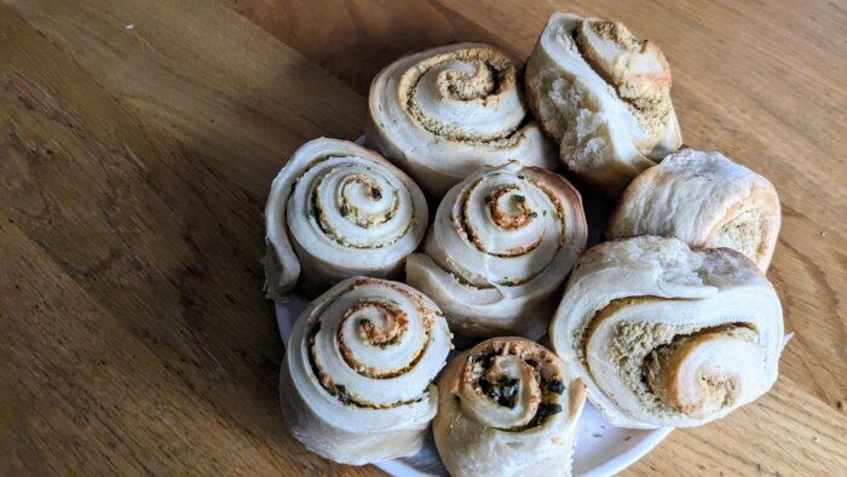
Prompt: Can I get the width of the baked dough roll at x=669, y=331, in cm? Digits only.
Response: 9.0

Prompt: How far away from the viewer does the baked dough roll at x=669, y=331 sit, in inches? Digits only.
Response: 18.0

